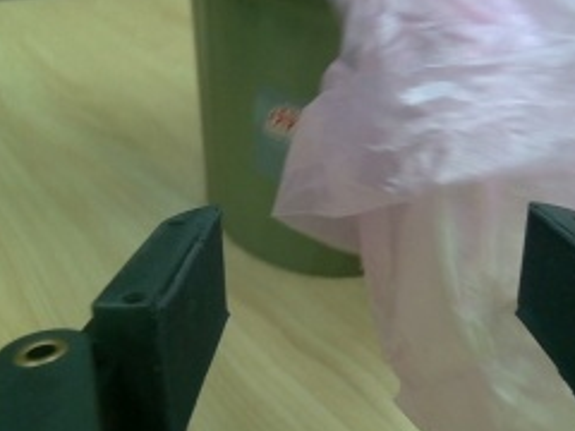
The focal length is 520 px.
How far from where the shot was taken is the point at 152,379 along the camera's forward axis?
7.0 cm

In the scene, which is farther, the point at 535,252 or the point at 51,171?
the point at 51,171

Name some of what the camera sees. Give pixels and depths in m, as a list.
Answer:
- label [281, 120]: 0.256 m

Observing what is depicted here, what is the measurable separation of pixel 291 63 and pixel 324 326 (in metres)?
0.151

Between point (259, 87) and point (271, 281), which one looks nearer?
point (259, 87)

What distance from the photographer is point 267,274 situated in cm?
32.7

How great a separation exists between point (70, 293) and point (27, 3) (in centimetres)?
41.8

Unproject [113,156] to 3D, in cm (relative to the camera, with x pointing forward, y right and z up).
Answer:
(39.5, -12.7, 4.4)

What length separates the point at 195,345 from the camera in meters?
0.083

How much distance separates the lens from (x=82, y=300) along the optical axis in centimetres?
29.8

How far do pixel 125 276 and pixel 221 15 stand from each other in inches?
7.58

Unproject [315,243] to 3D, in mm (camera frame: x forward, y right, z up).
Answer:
(312, 17, -16)

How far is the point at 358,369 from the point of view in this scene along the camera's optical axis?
28.3 centimetres

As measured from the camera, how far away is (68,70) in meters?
0.481

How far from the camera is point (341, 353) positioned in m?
0.290

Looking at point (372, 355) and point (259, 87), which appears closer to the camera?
point (259, 87)

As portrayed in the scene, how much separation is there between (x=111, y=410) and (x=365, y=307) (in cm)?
25.7

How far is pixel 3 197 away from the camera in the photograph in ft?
1.152
